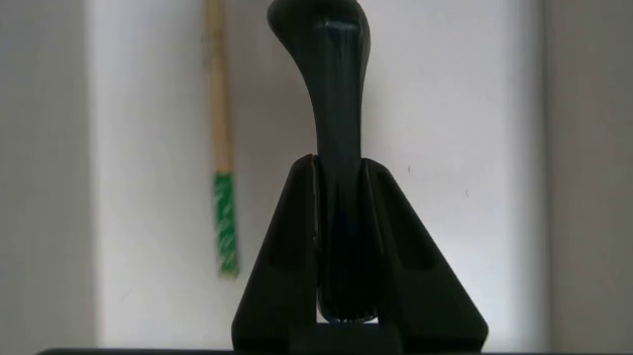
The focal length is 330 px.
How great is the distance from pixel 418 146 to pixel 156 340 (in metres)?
0.232

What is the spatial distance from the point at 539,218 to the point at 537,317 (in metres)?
0.070

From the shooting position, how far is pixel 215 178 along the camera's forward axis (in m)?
0.228

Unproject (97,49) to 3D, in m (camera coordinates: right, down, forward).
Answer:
(-0.151, -0.088, 0.224)

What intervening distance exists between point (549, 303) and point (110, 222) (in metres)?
0.313

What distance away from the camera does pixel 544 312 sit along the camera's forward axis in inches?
9.24

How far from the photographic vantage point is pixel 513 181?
0.777 ft

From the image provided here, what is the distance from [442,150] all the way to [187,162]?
18.0cm

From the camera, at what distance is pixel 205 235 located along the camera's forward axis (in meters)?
0.233

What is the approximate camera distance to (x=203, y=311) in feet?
0.765

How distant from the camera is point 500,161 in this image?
0.236 meters

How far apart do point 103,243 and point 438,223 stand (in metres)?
0.236

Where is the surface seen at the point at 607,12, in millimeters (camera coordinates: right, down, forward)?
(160, -91, 183)

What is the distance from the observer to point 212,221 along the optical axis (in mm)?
233

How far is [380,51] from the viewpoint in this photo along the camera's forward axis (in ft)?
0.764

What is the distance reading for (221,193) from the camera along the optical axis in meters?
0.228

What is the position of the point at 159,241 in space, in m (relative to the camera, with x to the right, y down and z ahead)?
(-0.111, 0.045, 0.232)

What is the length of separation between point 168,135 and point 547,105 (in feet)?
0.872
